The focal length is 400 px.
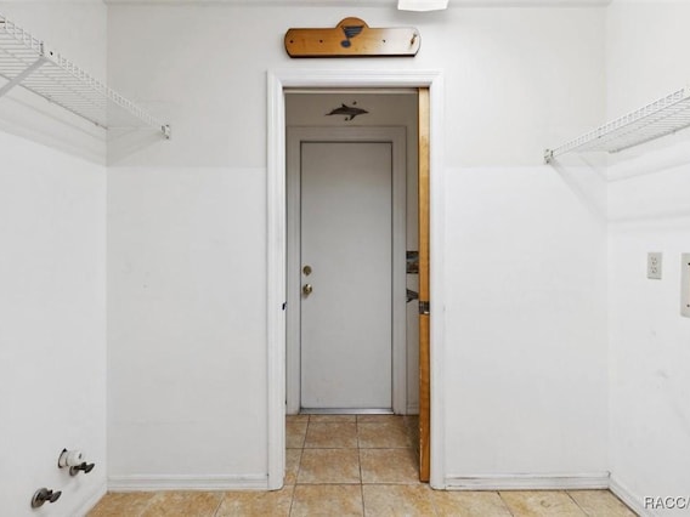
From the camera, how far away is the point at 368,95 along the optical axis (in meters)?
2.85

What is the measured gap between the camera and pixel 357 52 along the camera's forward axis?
191 cm

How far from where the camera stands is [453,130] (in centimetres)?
195

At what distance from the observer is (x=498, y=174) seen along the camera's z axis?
76.7 inches

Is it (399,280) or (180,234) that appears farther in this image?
(399,280)

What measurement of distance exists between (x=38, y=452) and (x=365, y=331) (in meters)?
1.93

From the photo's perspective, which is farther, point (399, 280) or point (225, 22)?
point (399, 280)

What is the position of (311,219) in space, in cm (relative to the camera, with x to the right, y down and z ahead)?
(-24, -29, 292)

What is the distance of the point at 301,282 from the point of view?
2920 millimetres

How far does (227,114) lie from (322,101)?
1043mm

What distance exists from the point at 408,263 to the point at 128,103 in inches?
76.2

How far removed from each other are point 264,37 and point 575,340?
2094 millimetres

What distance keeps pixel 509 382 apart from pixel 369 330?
1.16 metres

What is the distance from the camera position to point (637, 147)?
69.4 inches

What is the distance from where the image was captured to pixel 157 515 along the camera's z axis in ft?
5.81

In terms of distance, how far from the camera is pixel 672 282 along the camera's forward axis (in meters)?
1.59

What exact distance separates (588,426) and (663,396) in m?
0.43

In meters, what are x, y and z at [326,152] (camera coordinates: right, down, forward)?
(-0.14, -0.77, 2.92)

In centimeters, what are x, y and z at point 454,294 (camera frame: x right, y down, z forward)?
(53, 17, 195)

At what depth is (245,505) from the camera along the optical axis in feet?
6.02

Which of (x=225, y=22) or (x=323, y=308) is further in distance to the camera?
(x=323, y=308)
